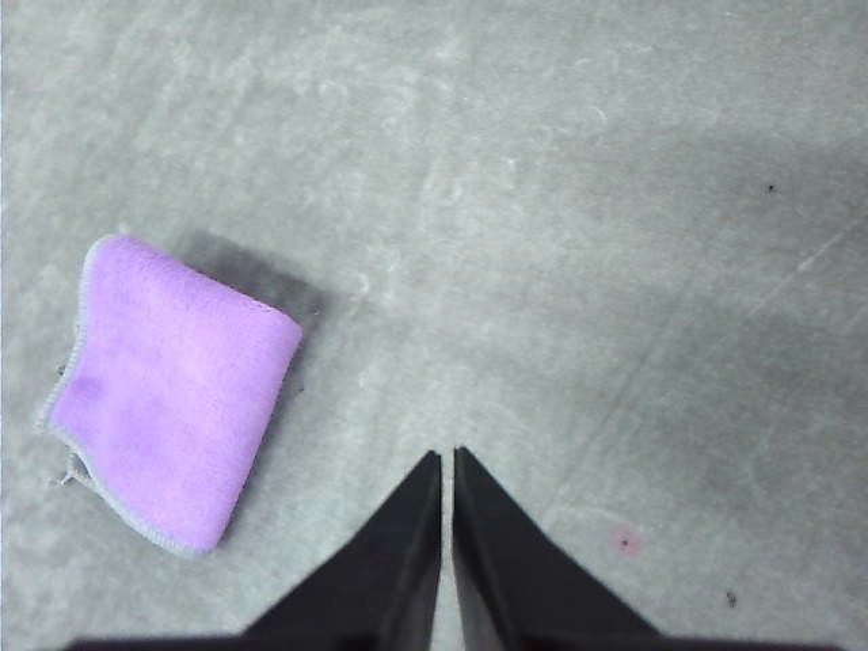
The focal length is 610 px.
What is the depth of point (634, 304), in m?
0.243
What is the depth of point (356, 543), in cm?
8.7
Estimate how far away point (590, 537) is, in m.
0.225
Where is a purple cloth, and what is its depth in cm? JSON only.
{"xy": [164, 396], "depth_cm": 27.3}
